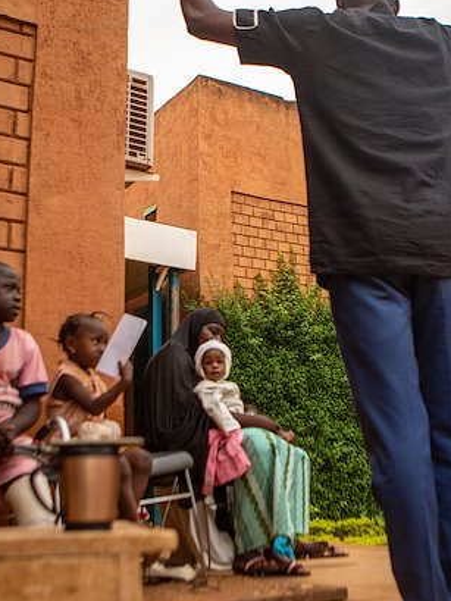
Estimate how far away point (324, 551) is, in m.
5.672
